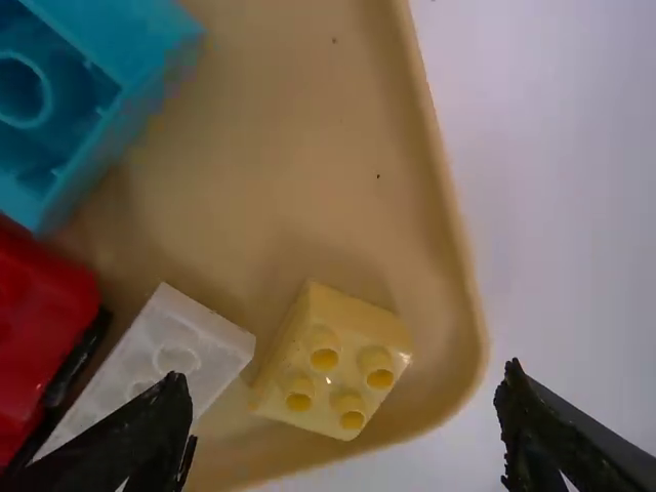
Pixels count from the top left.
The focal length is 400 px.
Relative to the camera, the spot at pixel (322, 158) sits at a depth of 10.5 cm.
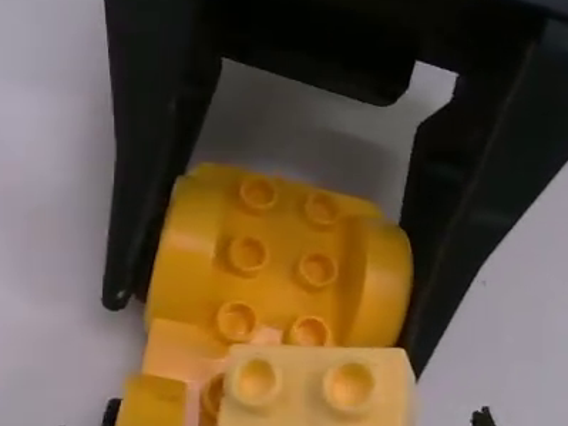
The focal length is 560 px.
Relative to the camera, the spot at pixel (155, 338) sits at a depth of 10.9 cm.
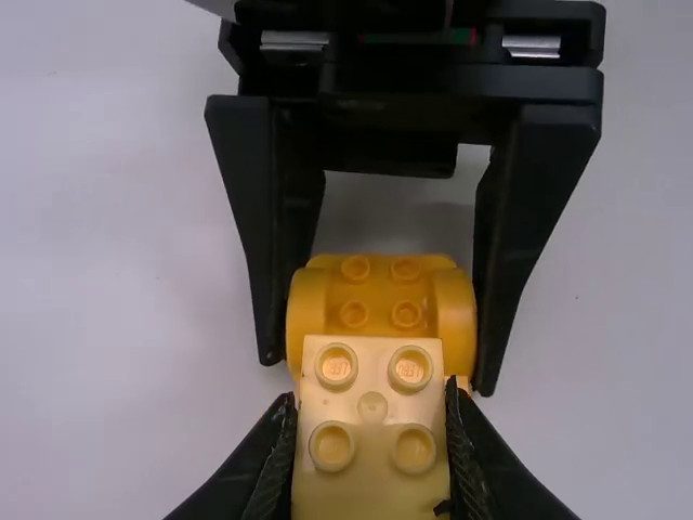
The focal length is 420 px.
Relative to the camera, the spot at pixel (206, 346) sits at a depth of 15.1 cm.
